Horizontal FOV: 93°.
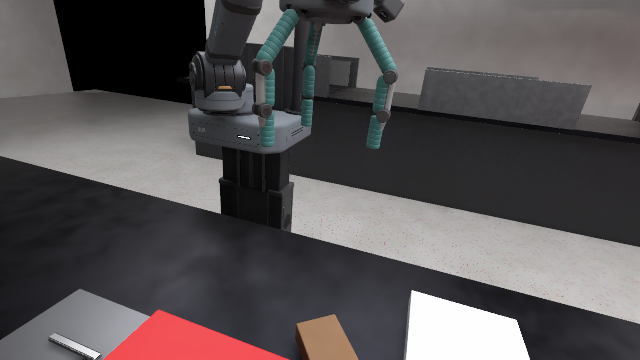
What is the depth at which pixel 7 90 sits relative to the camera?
19.534 ft

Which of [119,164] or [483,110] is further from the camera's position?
[119,164]

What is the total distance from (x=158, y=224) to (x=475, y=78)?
8.593 ft

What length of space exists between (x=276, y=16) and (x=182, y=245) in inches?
198.02

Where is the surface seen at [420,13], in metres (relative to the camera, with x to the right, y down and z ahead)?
(1.381, -2.288, 4.196)

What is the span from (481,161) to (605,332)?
258.0cm

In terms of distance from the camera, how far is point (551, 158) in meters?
2.637

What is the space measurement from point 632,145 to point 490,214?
1.161m

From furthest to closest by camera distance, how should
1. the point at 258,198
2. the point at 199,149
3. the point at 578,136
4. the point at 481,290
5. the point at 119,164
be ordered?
the point at 199,149 > the point at 119,164 > the point at 578,136 > the point at 258,198 > the point at 481,290

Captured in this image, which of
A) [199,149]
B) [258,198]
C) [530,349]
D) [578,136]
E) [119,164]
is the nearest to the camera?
[530,349]

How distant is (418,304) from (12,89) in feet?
28.095

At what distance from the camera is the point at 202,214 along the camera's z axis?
0.732 metres

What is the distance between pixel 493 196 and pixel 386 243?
1285mm

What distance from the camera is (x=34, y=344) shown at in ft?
1.256

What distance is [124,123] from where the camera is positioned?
4.958 meters

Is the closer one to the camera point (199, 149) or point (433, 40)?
point (199, 149)

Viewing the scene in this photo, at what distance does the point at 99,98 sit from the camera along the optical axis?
6.655 m

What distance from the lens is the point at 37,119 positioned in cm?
475.5

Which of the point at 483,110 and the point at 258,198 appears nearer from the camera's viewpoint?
the point at 258,198

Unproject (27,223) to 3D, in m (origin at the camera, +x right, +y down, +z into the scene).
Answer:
(-0.614, 0.091, 0.641)

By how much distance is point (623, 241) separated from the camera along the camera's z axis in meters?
2.679

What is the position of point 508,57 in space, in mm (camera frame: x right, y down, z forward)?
(2500, -1625, 4049)

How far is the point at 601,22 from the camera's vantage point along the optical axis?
364.1 cm
